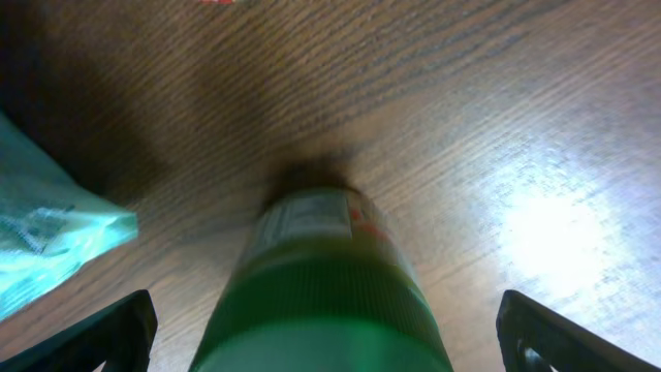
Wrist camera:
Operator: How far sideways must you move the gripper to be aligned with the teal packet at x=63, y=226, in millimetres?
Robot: left 95
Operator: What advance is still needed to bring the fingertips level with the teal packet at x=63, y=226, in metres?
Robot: 0.030
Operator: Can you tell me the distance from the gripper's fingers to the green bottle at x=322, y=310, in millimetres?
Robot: 30
